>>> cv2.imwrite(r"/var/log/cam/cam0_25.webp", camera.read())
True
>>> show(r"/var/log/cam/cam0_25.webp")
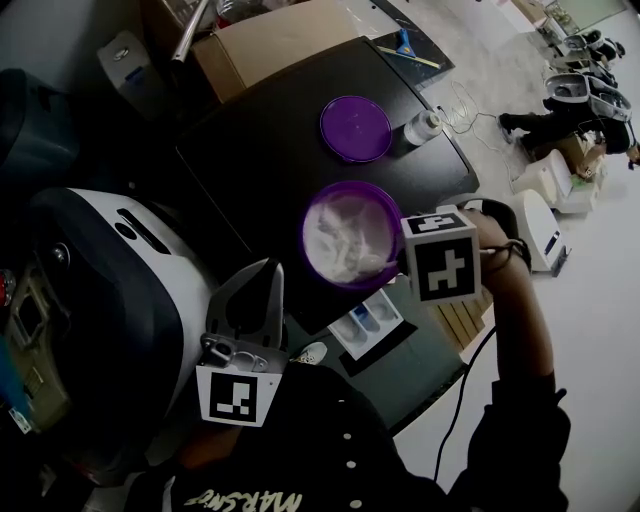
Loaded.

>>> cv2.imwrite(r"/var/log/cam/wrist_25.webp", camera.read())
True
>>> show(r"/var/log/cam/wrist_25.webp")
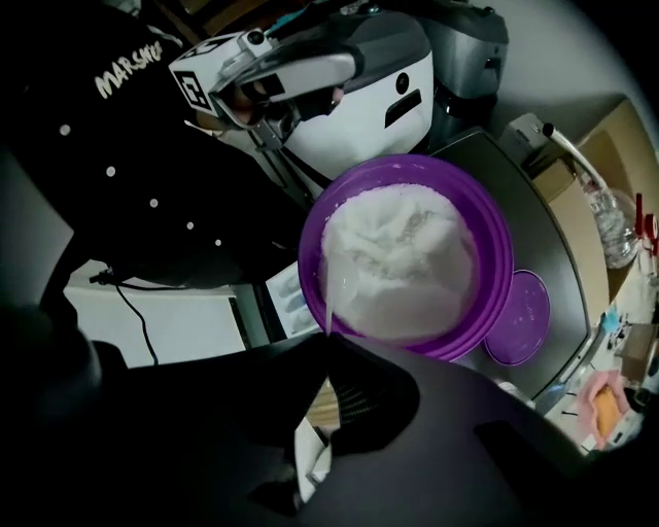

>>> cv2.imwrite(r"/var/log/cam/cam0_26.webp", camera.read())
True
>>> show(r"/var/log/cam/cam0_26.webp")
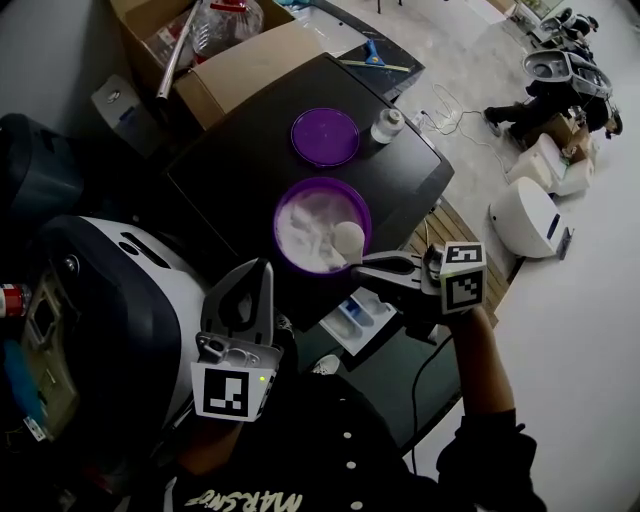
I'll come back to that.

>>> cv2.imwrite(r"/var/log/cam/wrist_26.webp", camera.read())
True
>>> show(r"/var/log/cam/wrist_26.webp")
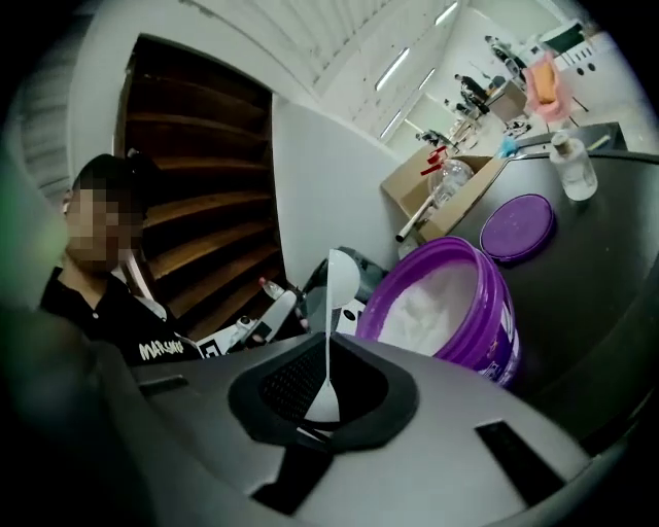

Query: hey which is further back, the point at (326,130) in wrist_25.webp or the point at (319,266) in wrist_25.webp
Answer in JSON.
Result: {"answer": "point at (326,130) in wrist_25.webp"}
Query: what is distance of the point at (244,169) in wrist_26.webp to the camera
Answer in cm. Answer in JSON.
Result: {"answer_cm": 106.2}
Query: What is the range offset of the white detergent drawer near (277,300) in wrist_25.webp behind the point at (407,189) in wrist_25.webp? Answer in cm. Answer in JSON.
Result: {"answer_cm": 25.9}
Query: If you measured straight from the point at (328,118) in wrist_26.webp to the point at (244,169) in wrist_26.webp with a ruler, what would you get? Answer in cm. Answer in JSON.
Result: {"answer_cm": 85.8}
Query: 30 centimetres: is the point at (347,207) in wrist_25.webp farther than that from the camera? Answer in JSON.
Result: {"answer": false}
